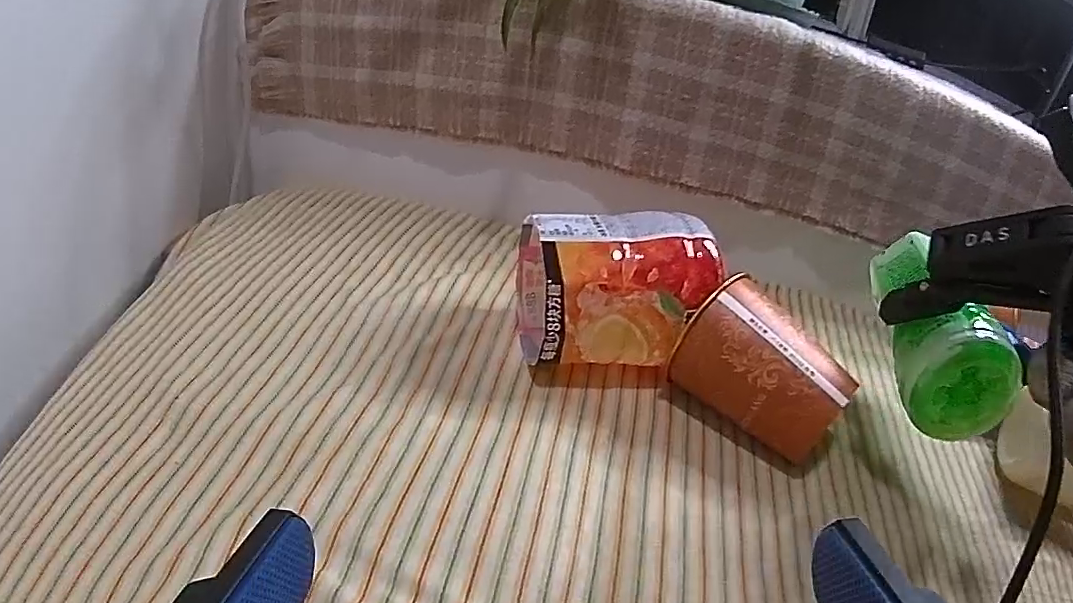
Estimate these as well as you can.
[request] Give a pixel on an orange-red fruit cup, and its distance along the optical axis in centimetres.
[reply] (x=614, y=296), 28.9 cm
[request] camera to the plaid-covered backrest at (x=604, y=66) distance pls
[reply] approximately 37.9 cm
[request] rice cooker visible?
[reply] no
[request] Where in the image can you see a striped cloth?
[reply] (x=455, y=516)
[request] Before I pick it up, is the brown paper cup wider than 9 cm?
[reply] no
